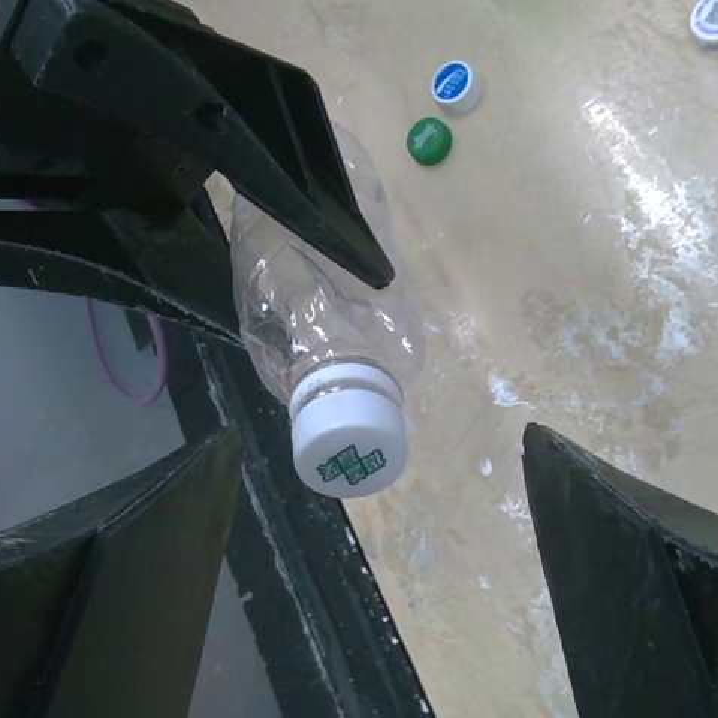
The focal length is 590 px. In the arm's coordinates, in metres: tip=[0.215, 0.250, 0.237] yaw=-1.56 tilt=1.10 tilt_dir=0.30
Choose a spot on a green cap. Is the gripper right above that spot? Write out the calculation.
Green cap: at (430, 135)
Spot straight below the gripper: (378, 438)
Error right in the image ≈ -0.078 m (as if seen from straight overhead; perspective puts the point's pixel right of the landing spot)
Error up in the image ≈ 0.205 m
Image right, in the arm's axes = (cos(yaw), sin(yaw)) = (cos(-1.56), sin(-1.56)) = (0.011, -1.000)
Image up, in the arm's axes = (-sin(yaw), cos(yaw)) = (1.000, 0.011)
Move = error right × image right + error up × image up = -0.078 × (0.011, -1.000) + 0.205 × (1.000, 0.011) = (0.204, 0.080) m
Target = tip + move = (0.215, 0.250) + (0.204, 0.080) = (0.419, 0.330) m
Distance to move = √(0.204² + 0.080²) = 0.219 m
Lined up (within 0.02 m)? 0.219 ≥ 0.02, so no
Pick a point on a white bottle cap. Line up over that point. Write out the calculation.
White bottle cap: at (456, 86)
Spot straight below the gripper: (378, 438)
Error right in the image ≈ -0.056 m (as if seen from straight overhead; perspective puts the point's pixel right of the landing spot)
Error up in the image ≈ 0.234 m
Image right, in the arm's axes = (cos(yaw), sin(yaw)) = (cos(-1.56), sin(-1.56)) = (0.011, -1.000)
Image up, in the arm's axes = (-sin(yaw), cos(yaw)) = (1.000, 0.011)
Move = error right × image right + error up × image up = -0.056 × (0.011, -1.000) + 0.234 × (1.000, 0.011) = (0.233, 0.059) m
Target = tip + move = (0.215, 0.250) + (0.233, 0.059) = (0.448, 0.309) m
Distance to move = √(0.233² + 0.059²) = 0.240 m
Lined up already (within 0.02 m)? 0.240 ≥ 0.02, so no
